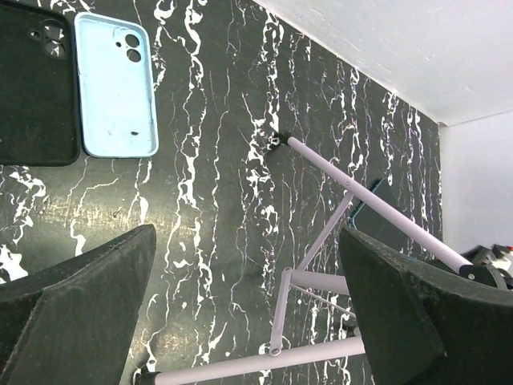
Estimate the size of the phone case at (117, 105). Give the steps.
True span ~ 15.4 cm
Edge pixels: (110, 18), (122, 157)
Apparent span = sqrt((122 - 110)**2 + (157 - 18)**2) = 140 px
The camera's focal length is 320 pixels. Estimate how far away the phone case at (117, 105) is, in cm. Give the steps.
Depth = focal length * true span / apparent span = 320 * 15.4 / 140 = 35.2 cm
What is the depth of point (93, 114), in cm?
31.9
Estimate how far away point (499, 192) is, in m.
0.73
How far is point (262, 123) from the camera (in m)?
0.46
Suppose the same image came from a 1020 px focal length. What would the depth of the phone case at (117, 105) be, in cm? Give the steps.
Depth = focal length * true span / apparent span = 1020 * 15.4 / 140 = 112.2 cm
